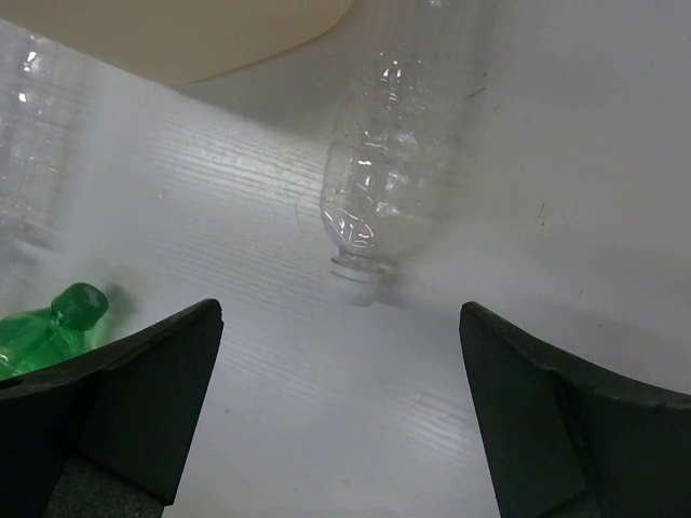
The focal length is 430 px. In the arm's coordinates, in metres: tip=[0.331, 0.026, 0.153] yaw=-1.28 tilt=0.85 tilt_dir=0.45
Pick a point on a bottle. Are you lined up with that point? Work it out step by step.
Bottle: at (387, 150)
Going straight down, the gripper lands at: (378, 282)
Offset right in the picture: about 0.001 m
Offset up in the picture: about 0.083 m
Picture right, in the arm's axes = (cos(yaw), sin(yaw)) = (cos(-1.28), sin(-1.28)) = (0.287, -0.958)
Picture up, in the arm's axes = (-sin(yaw), cos(yaw)) = (0.958, 0.287)
Move = offset right * picture right + offset up * picture up = 0.001 * (0.287, -0.958) + 0.083 * (0.958, 0.287) = (0.080, 0.023) m
New position = tip + move = (0.331, 0.026) + (0.080, 0.023) = (0.411, 0.049) m
Distance to move = sqrt(0.080^2 + 0.023^2) = 0.083 m
Lined up (within 0.02 m)? 0.083 >= 0.02, so no
